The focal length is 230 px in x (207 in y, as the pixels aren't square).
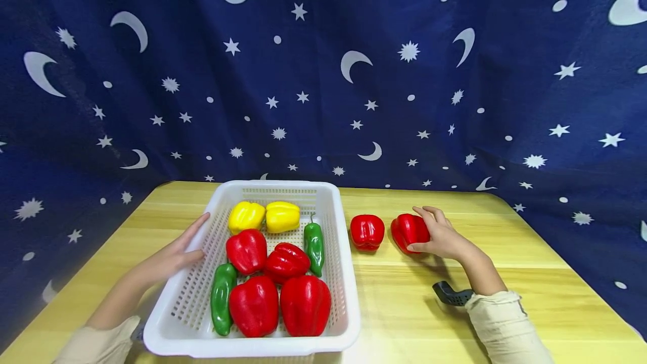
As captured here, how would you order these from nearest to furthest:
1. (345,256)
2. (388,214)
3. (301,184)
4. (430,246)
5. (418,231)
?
(345,256) < (430,246) < (418,231) < (301,184) < (388,214)

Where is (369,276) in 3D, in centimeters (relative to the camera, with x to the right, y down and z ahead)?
(10.1, 20.4, 45.6)

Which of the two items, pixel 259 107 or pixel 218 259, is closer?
pixel 218 259

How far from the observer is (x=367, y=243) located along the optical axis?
0.480 meters

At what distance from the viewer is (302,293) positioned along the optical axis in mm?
344

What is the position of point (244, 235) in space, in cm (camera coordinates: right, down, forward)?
(-13.9, 11.0, 43.6)

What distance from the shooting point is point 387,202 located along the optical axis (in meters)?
0.660

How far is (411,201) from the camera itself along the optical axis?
662mm

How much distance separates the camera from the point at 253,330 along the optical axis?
1.086ft

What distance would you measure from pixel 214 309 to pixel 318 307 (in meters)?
0.167

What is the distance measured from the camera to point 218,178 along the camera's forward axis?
2.203ft

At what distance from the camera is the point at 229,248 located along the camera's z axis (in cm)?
42.7

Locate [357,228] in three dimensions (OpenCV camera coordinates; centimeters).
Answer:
(8.3, 10.9, 49.1)

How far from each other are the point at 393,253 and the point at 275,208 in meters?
0.281

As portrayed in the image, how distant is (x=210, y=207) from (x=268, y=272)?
0.587 feet

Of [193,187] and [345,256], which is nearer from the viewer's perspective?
[345,256]

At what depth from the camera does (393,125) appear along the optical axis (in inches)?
20.92

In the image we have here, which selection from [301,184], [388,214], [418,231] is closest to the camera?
[418,231]

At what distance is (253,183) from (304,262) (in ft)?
0.753

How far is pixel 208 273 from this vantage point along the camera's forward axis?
0.403 metres

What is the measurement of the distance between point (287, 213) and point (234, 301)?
211 millimetres

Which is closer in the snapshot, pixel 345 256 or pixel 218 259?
pixel 345 256

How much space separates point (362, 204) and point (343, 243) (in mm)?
272
